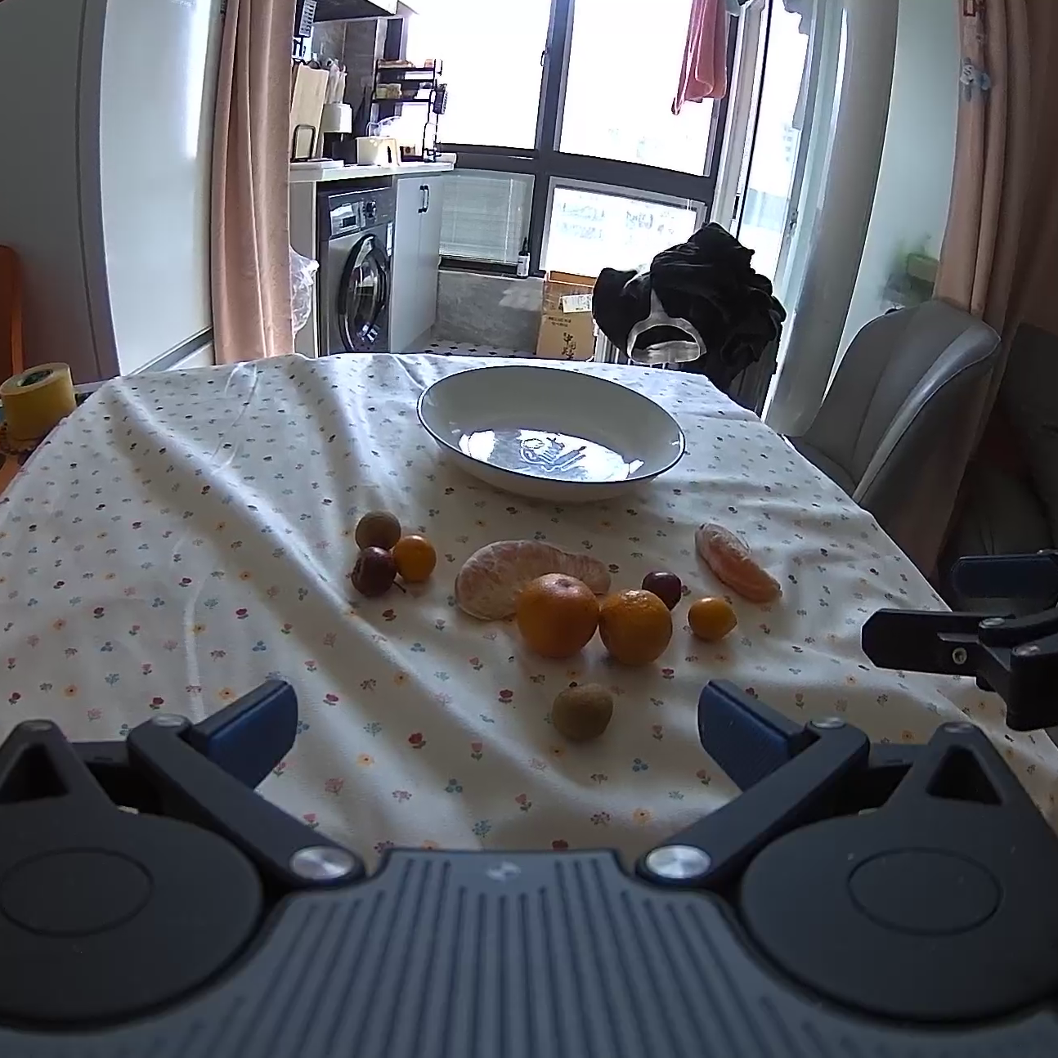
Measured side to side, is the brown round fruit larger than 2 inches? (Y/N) N.
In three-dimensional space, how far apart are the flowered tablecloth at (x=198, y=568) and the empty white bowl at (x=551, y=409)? 12.9 inches.
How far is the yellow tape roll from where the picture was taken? 17.5 inches.
